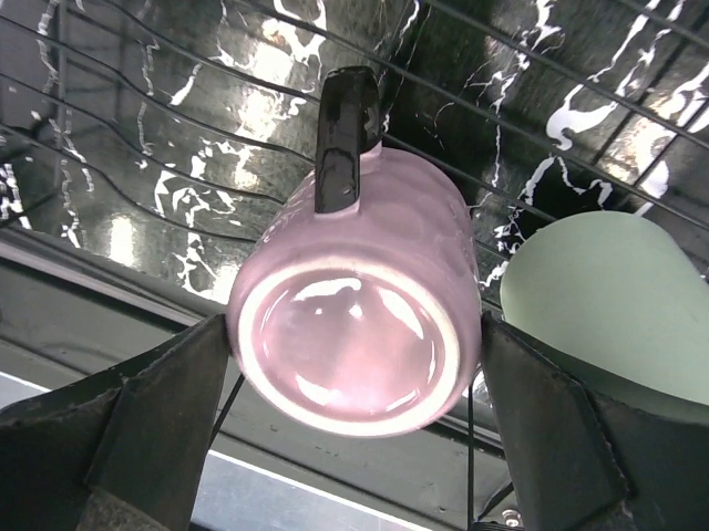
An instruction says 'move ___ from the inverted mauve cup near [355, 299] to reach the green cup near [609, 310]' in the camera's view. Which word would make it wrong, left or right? left
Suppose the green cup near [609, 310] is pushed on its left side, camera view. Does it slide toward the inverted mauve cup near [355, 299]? no
